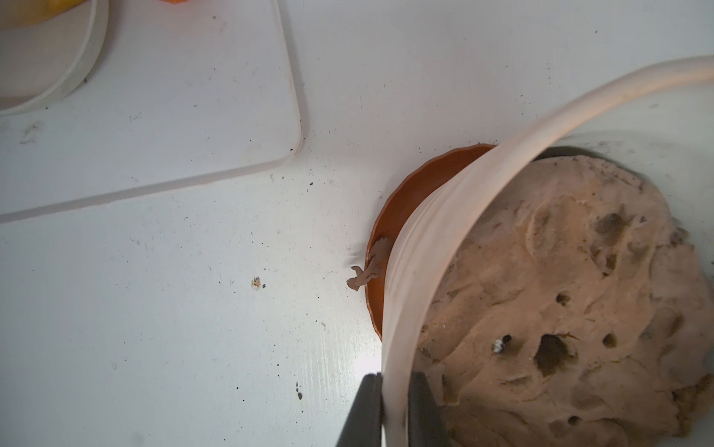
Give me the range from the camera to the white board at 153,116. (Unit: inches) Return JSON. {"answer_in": 8.1}
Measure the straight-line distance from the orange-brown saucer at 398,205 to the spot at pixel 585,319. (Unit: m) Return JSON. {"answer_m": 0.134}
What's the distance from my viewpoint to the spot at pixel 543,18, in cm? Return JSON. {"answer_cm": 20.7}
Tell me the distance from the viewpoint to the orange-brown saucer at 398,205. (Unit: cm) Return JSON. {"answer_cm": 20.9}
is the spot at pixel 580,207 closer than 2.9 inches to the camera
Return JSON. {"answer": false}
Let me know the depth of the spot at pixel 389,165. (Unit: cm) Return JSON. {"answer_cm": 21.0}
